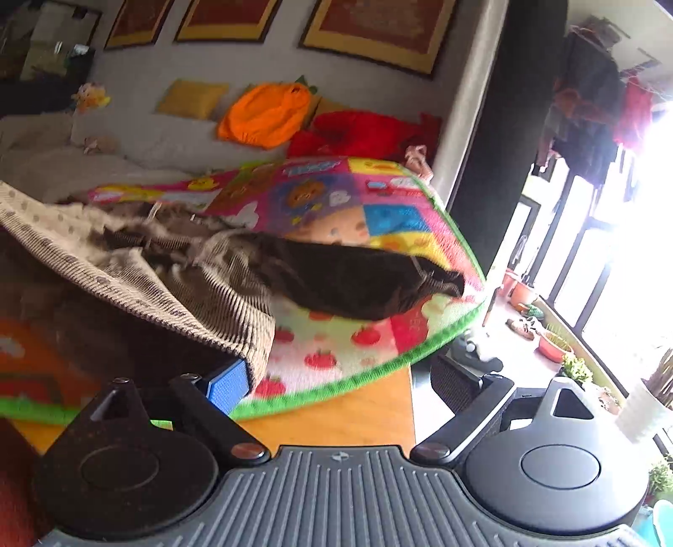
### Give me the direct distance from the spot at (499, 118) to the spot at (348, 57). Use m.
0.80 m

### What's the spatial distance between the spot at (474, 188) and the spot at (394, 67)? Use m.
0.75 m

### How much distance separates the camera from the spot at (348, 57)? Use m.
1.23 m

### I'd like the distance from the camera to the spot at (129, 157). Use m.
1.37 m

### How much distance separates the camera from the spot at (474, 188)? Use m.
1.00 m

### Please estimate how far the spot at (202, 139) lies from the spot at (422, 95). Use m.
1.06 m

